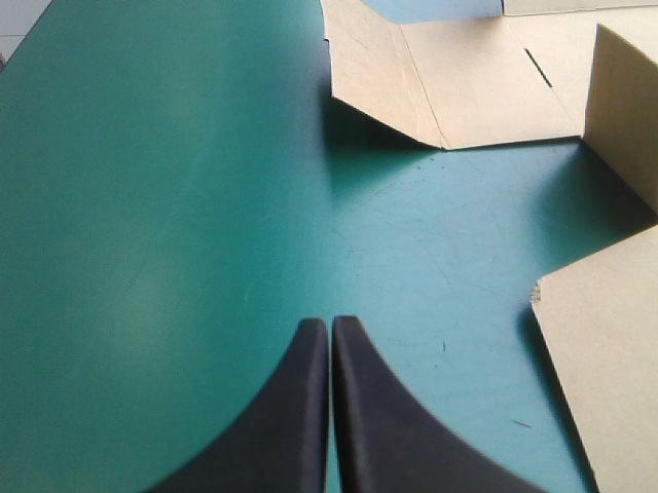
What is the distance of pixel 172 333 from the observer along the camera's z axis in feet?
0.895

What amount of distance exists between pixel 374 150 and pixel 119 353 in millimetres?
208

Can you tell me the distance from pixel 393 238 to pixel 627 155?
15.8 centimetres

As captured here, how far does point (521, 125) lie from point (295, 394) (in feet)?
1.110

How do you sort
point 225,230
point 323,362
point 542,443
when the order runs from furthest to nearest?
1. point 225,230
2. point 542,443
3. point 323,362

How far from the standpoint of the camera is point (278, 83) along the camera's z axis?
0.414 meters

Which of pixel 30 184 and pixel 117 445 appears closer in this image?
pixel 117 445

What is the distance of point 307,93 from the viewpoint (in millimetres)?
404

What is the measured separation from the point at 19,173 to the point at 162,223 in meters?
0.118

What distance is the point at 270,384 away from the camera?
86mm

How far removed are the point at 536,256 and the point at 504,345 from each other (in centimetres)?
6.4

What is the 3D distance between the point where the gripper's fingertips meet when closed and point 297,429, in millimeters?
48

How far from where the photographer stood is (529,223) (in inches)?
12.36

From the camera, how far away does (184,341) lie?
0.270 metres

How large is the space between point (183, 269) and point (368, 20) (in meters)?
0.265

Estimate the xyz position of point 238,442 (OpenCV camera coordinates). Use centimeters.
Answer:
(-1.2, 3.0, 7.0)

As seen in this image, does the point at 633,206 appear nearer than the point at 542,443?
No

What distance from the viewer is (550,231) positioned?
309mm

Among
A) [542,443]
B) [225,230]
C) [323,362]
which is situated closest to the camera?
[323,362]

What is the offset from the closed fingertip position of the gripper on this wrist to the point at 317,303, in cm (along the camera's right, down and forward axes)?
(-0.6, 1.4, 16.2)

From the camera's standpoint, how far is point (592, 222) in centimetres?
31.3

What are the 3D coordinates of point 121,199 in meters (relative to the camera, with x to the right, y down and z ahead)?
(-0.134, -0.014, 0.336)

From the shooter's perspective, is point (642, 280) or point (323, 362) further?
point (642, 280)

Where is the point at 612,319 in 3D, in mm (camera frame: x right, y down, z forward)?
(151, 52, 270)

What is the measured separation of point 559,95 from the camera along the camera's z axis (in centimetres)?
39.3

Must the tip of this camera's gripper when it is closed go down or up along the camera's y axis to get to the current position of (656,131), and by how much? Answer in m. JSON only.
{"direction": "up", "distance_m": 0.082}

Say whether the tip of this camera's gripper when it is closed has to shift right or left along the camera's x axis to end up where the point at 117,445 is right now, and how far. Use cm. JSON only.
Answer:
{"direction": "left", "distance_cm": 9.7}
